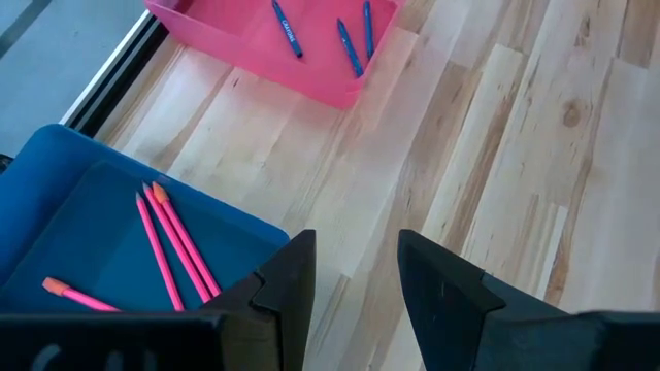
> closer to camera: pixel [178, 275] or pixel [455, 45]?
pixel [178, 275]
> Tell me the distance from the camera to pixel [597, 175]. Report lengths in mm. Just the number.
358
> Looking at this photo, what's the depth of pixel [188, 296]? Report lengths in mm. Just the number.
319
> Estimate the distance between the camera and pixel [273, 47]. Report lengths in mm. Just the number.
397
> If I drew a straight line from pixel [178, 275] to pixel [626, 90], how long would it be? Report lengths in mm. Just the number.
537
> Checking: how far is pixel [349, 212] from my camera right now? Report lengths in mm. Just the number.
345
> Could you estimate how far pixel [626, 90] is from the camera? Report lengths in mm. Just the number.
388
